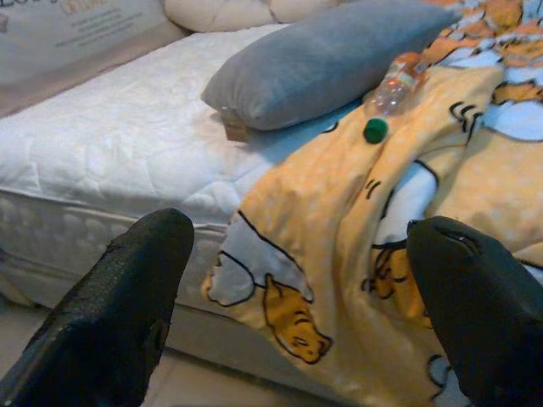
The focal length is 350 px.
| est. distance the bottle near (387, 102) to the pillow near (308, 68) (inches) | 5.2 |
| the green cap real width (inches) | 1.1 |
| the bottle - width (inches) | 2.0 |
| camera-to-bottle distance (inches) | 19.8 |
